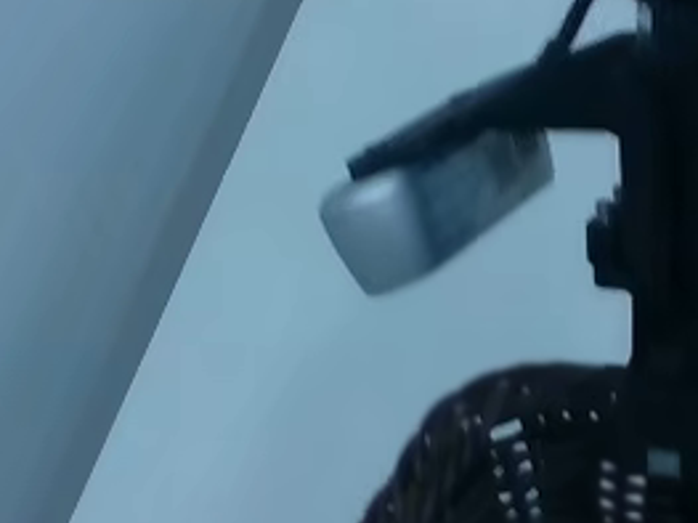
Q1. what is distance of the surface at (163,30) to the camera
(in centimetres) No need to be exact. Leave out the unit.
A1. 83

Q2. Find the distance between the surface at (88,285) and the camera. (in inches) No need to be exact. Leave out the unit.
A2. 32

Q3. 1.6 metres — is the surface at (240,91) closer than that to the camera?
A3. yes

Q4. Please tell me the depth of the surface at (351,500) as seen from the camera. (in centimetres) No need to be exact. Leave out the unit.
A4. 67

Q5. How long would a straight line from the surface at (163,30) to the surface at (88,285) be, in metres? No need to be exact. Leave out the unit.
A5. 0.14

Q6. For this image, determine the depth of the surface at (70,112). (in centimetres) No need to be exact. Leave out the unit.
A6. 78

